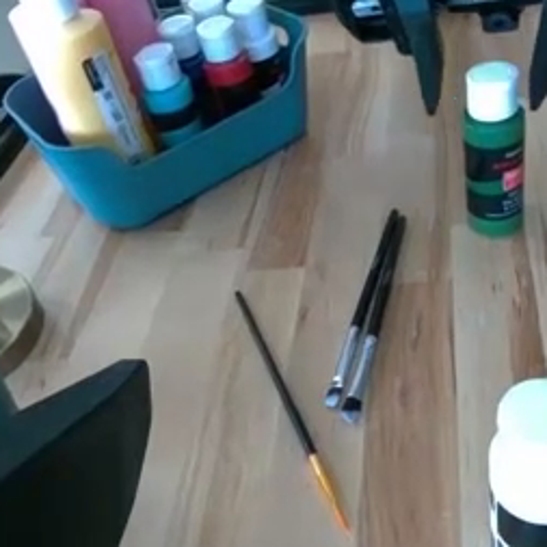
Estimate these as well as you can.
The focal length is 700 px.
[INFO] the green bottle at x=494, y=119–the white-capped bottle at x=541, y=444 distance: 21 cm
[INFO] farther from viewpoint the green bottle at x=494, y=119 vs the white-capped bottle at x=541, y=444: the green bottle
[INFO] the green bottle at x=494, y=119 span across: 3 cm
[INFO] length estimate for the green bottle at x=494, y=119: 10 cm
